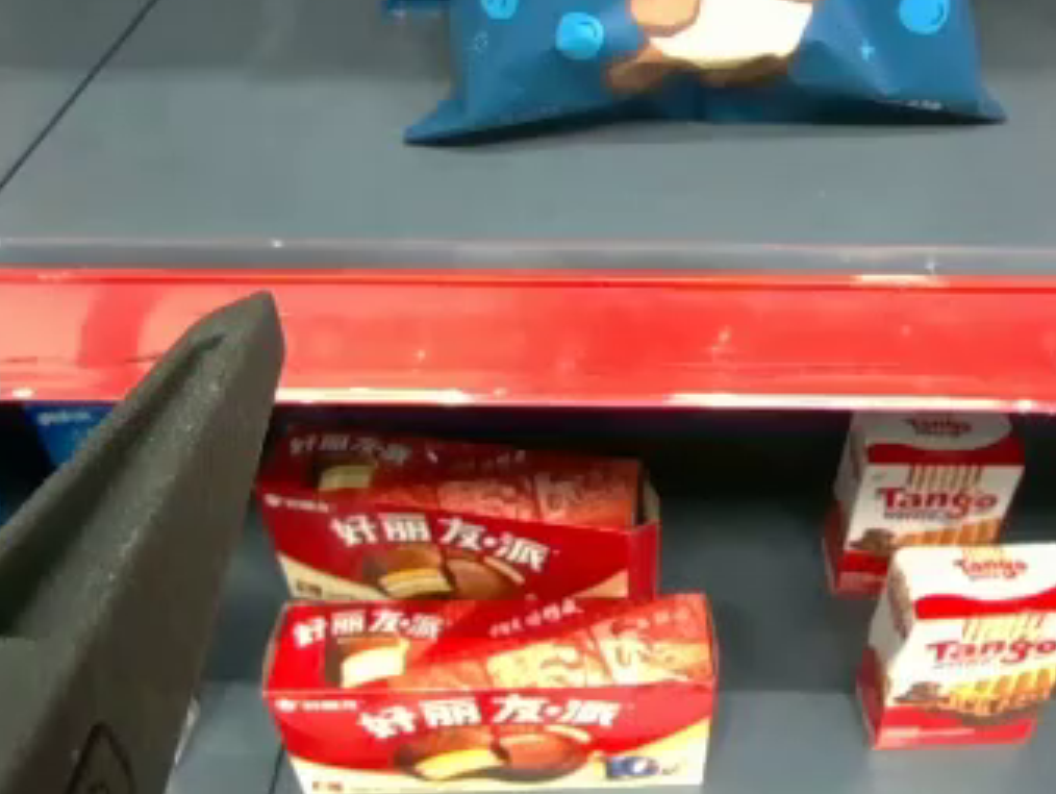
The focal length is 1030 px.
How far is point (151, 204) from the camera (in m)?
0.325
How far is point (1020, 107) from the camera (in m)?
0.370
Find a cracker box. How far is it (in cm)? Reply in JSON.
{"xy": [435, 695], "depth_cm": 54.4}
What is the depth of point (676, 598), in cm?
57.5
